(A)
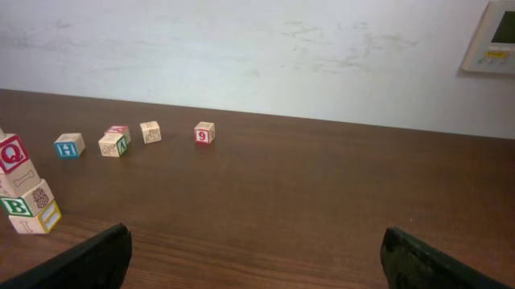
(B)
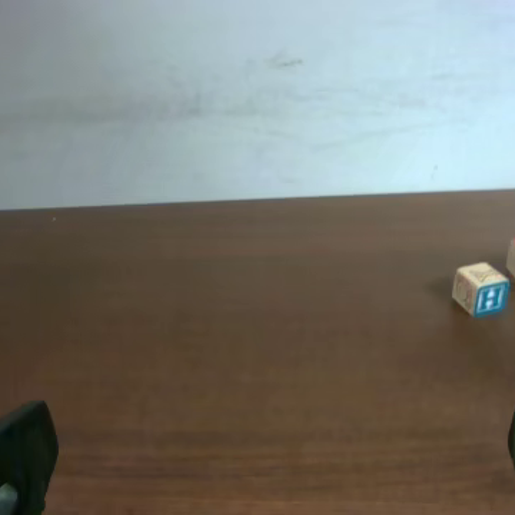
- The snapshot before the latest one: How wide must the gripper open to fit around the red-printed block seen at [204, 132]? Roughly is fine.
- roughly 4 centimetres
